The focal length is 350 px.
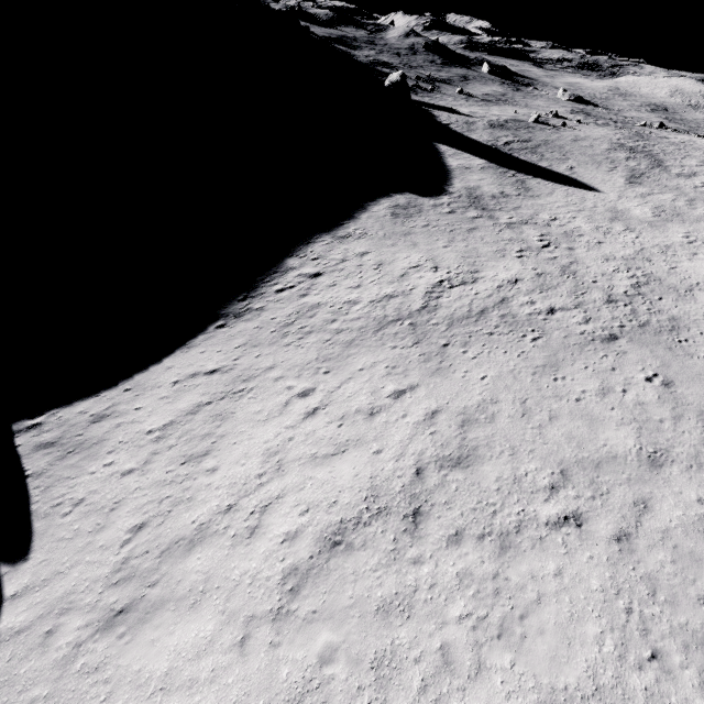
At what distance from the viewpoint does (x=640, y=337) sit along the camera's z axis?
610 inches

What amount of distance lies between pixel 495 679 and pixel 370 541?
3505 mm

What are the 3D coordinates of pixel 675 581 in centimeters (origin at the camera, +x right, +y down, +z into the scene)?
(743, 526, 807)

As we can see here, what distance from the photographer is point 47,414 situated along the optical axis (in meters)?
12.0

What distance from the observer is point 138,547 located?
895 centimetres

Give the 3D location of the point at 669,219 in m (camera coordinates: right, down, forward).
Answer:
(25.82, -10.78, 28.64)

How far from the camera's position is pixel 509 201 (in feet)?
103

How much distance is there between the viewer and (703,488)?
9.85m

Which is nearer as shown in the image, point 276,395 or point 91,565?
point 91,565

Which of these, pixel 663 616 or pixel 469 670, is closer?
pixel 469 670

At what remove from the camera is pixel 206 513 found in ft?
31.8

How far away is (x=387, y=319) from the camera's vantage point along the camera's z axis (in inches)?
657

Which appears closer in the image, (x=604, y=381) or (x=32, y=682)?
(x=32, y=682)

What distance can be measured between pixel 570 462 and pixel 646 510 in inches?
77.7

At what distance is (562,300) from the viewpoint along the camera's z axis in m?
18.0

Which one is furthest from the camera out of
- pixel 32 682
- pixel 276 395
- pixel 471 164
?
pixel 471 164

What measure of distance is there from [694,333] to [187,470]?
21570 millimetres

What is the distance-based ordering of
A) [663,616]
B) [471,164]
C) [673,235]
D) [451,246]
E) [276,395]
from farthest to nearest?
[471,164]
[673,235]
[451,246]
[276,395]
[663,616]

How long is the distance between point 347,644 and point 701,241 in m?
33.7

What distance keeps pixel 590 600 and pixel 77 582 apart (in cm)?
1178

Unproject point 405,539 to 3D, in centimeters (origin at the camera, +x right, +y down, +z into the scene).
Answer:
(136, 480, 900)

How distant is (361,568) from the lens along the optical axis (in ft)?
27.9

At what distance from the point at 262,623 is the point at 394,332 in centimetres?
1135
